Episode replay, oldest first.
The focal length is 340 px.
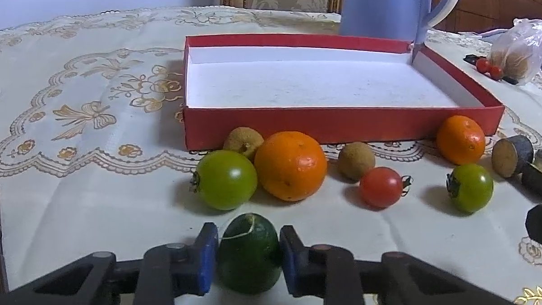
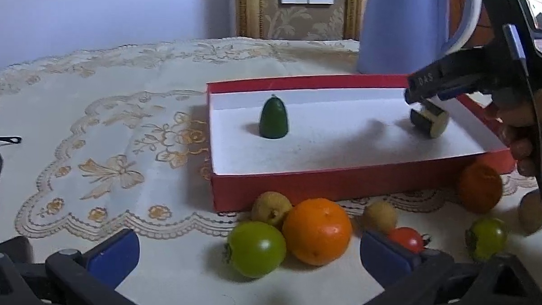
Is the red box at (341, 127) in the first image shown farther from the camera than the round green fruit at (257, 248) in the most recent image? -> yes
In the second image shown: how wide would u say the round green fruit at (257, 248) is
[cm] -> 3.5 centimetres
